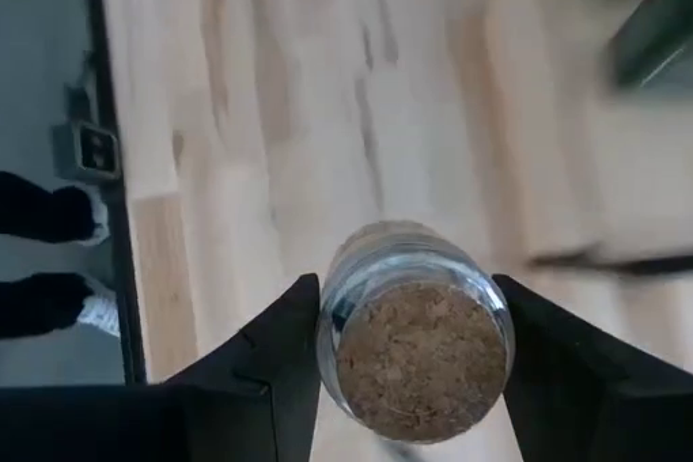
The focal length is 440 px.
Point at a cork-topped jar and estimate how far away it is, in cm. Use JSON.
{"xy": [415, 351], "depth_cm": 8.1}
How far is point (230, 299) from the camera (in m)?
0.388
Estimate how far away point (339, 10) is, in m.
0.397
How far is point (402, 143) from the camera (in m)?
0.379
